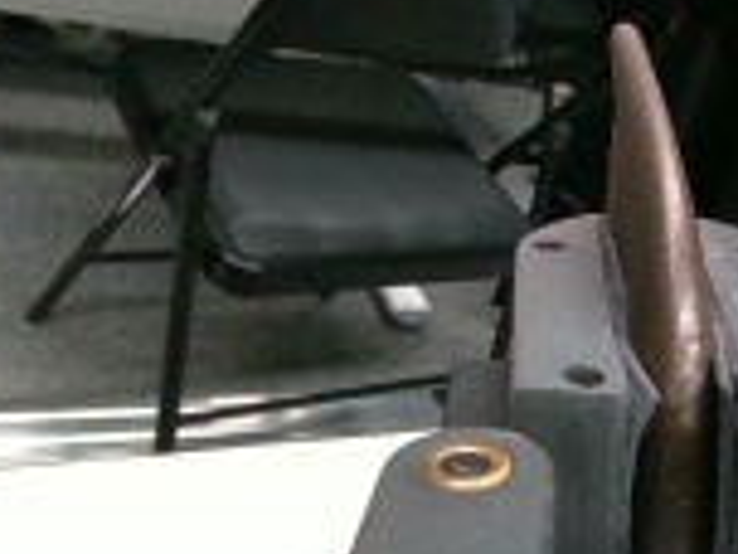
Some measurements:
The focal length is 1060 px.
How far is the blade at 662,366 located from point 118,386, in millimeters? 1392
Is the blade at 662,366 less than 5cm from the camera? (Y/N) N
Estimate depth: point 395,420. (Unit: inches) 58.9
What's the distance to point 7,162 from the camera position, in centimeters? 176.3
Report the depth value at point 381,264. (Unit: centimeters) 109.6
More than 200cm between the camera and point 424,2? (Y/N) N
